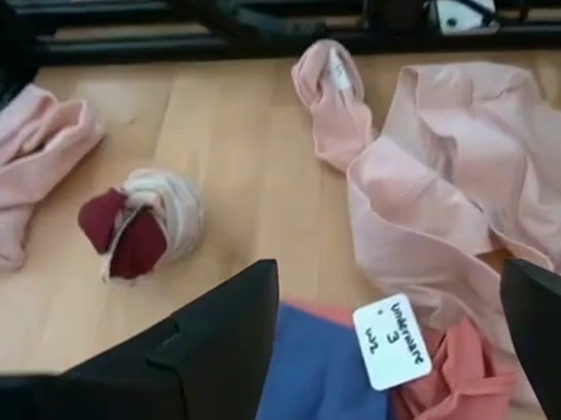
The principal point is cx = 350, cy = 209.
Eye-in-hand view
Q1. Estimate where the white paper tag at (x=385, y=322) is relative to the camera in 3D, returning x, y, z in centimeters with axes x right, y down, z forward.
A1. (2.3, 6.8, 26.3)

